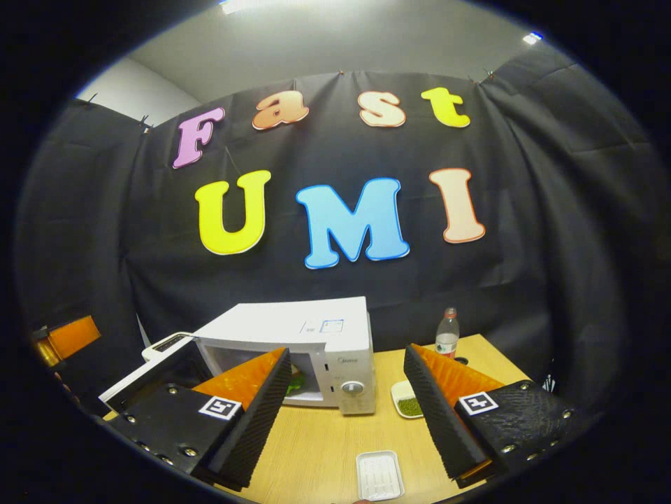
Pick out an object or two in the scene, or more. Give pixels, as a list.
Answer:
- desk (314,447)

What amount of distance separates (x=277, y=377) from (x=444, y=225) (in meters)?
0.701

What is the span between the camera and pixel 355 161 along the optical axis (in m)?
0.678

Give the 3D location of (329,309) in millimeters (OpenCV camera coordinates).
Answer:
(-15, 161, 542)

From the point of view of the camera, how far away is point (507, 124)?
1.873 ft

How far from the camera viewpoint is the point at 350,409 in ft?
1.193

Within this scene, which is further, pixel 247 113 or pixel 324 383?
pixel 247 113

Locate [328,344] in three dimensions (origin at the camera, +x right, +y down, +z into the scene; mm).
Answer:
(-13, 181, 356)

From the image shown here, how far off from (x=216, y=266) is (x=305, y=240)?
339 millimetres

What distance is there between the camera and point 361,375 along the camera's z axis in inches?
13.60

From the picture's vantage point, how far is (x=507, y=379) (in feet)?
1.138

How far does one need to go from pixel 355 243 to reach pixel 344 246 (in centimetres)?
3.6

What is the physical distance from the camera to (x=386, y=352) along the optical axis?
25.47 inches

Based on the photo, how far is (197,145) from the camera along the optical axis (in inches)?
27.68

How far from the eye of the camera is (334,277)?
0.691 meters

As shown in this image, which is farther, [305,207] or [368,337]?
[305,207]

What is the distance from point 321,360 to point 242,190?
644mm

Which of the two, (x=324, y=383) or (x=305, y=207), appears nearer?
(x=324, y=383)
